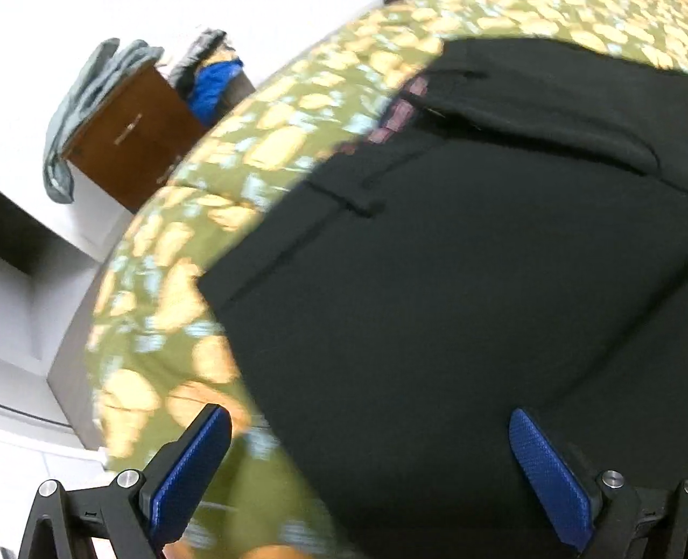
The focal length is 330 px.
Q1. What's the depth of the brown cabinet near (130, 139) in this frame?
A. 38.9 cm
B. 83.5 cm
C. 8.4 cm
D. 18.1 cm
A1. B.

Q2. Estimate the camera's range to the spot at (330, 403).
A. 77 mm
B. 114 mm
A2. B.

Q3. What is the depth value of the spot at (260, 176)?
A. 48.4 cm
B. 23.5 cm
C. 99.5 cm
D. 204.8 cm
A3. B.

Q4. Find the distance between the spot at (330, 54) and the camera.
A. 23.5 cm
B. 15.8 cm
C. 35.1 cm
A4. C.

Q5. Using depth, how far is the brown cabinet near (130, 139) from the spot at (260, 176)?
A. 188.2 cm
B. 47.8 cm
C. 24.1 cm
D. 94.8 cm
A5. D.

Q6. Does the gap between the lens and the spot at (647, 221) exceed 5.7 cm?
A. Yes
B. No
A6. A.

